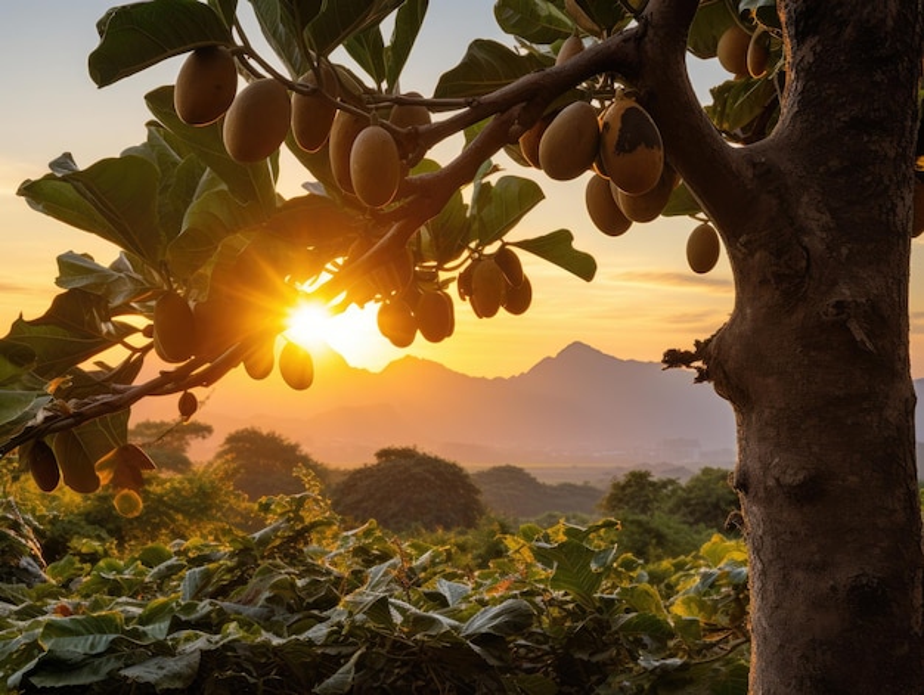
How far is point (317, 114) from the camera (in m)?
0.861
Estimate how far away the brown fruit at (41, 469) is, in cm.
117.4
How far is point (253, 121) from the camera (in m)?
0.829
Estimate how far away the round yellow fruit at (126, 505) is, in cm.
140.7
